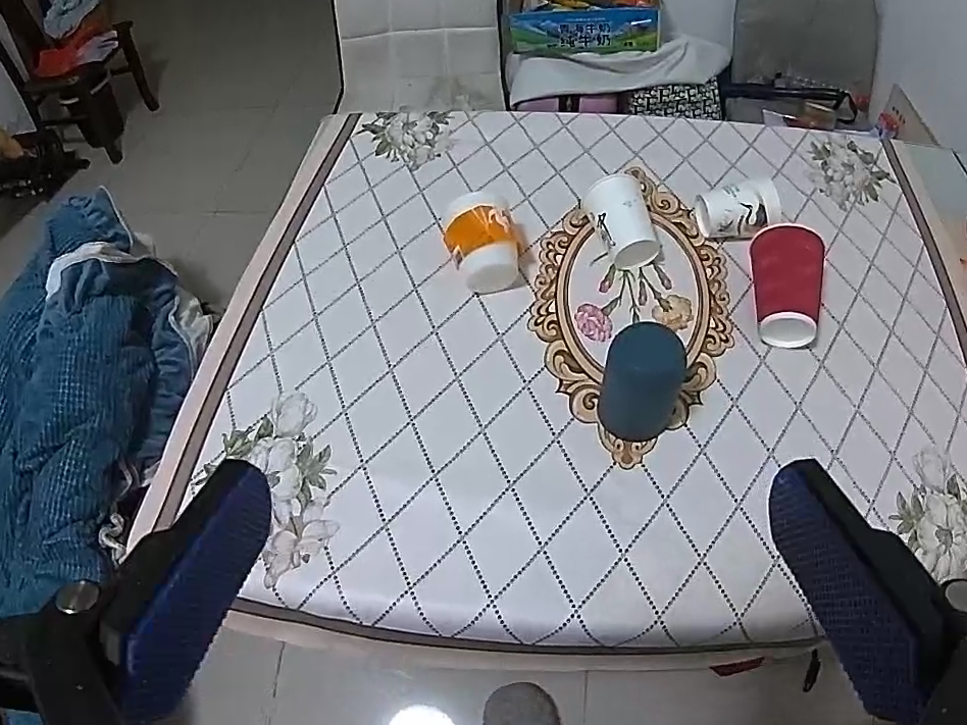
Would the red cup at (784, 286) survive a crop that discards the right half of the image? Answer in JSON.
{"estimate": "no"}
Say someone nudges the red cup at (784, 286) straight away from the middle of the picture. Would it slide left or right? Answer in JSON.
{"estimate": "right"}
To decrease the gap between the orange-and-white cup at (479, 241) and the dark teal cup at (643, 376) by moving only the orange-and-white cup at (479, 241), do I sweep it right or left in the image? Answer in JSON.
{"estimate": "right"}
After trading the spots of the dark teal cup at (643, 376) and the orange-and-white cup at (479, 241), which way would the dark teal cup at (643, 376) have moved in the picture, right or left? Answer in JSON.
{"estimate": "left"}
